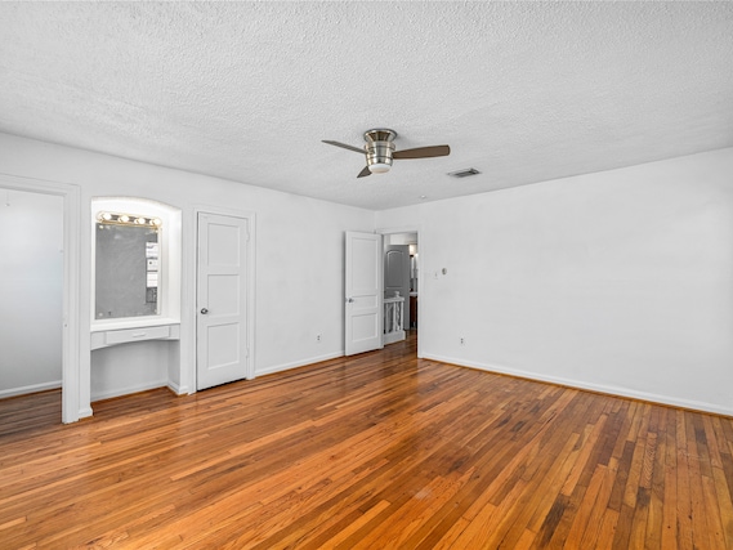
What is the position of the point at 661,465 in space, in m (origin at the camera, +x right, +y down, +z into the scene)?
(2.11, 1.36, 2.56)

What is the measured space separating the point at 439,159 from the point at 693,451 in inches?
126

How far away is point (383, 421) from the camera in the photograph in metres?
3.32

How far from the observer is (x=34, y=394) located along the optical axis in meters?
4.02

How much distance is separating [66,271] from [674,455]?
17.4ft

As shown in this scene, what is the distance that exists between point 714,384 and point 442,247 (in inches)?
132

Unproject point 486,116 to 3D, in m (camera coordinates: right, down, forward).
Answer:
(0.88, -1.17, 2.65)

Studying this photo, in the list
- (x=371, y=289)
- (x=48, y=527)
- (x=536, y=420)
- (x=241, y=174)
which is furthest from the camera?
(x=371, y=289)

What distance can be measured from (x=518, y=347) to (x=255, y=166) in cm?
397

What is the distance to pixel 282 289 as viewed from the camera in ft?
16.7

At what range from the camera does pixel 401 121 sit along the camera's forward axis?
106 inches

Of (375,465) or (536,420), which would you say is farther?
(536,420)

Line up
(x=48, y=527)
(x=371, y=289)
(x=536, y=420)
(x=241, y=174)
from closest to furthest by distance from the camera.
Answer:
(x=48, y=527)
(x=536, y=420)
(x=241, y=174)
(x=371, y=289)

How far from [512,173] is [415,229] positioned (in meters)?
2.01

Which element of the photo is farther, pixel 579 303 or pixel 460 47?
pixel 579 303

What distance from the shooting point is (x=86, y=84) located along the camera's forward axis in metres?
2.20

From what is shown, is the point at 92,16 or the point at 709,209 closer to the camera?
the point at 92,16

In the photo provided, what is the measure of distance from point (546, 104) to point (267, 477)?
125 inches

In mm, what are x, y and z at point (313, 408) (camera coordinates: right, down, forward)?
(-538, 1363, 3648)

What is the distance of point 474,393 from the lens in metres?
4.10

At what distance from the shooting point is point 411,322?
356 inches

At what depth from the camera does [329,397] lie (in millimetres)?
3990

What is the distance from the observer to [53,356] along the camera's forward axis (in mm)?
4177
